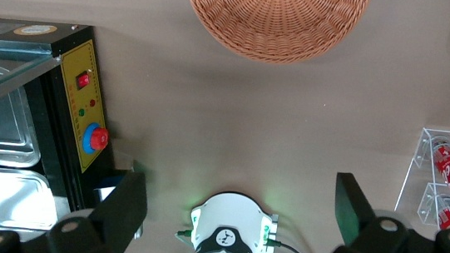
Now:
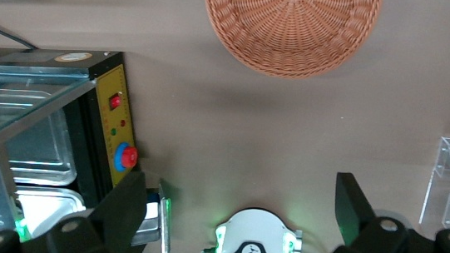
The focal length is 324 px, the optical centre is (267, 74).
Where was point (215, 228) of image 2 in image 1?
[190, 211]
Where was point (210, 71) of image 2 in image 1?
[187, 51]
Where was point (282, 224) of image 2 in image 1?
[258, 208]
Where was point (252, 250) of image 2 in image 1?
[227, 236]
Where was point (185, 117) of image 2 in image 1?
[161, 98]
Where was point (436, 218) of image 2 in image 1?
[411, 207]
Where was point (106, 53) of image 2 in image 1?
[73, 27]
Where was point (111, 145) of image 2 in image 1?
[78, 126]
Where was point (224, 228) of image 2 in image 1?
[199, 211]
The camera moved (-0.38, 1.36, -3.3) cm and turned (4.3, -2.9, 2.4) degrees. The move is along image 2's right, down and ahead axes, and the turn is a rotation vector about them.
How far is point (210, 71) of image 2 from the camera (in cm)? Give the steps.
In image 1: (187, 51)
Lens distortion: small
Corrected for the turn = (187, 51) rotated by (-4.3, 2.9, -2.4) degrees = (204, 78)
Shift in y = 78 - 71 = 7 px, too small to triangulate
Depth ≈ 64.3 cm
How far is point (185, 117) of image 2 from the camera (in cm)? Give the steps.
In image 1: (161, 98)
Lens distortion: small
Corrected for the turn = (161, 98) rotated by (-4.3, 2.9, -2.4) degrees = (180, 126)
Shift in y = 126 - 117 = 9 px, too small to triangulate
Depth ≈ 68.1 cm
